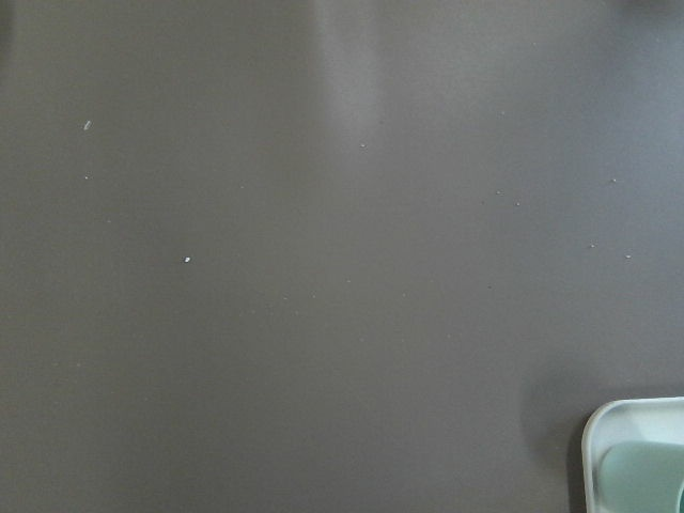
For this image, determine the depth of the point at (528, 113). [centimetres] Round it. Answer in a sentence.
Answer:
The point at (528, 113) sits 39 cm from the camera.
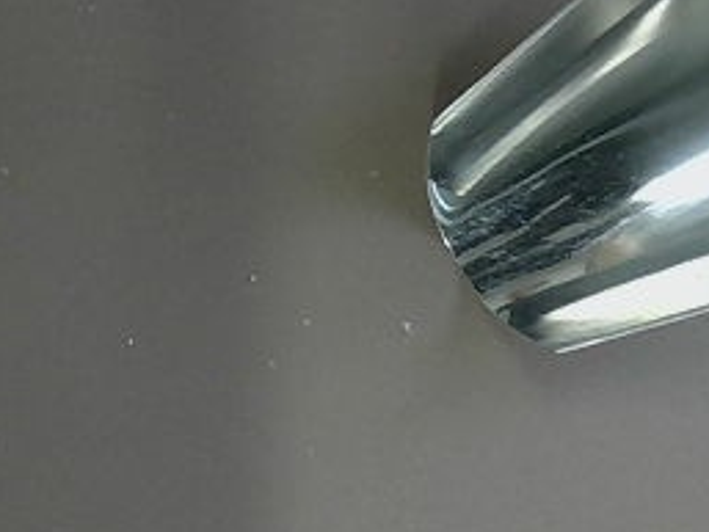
For this image, determine the depth of the point at (246, 379). [centimetres] Round it. Answer in a sentence.
Answer:
The point at (246, 379) sits 36 cm from the camera.
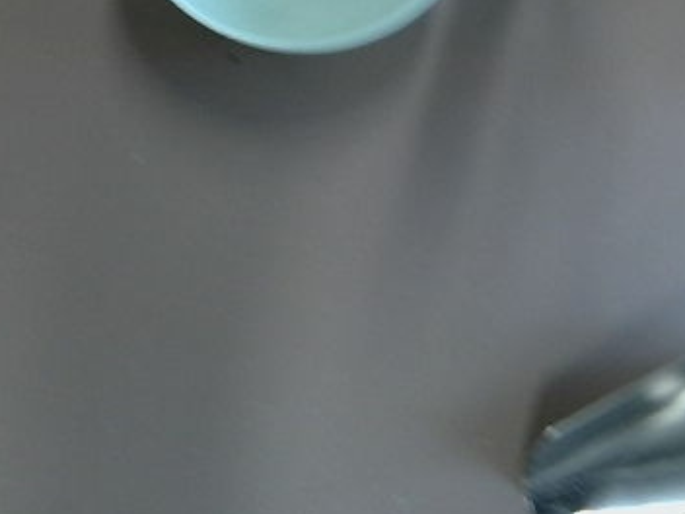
For this image, determine the depth of the point at (287, 2). [centimetres] Round it. Answer in a sentence.
Answer:
The point at (287, 2) sits 37 cm from the camera.
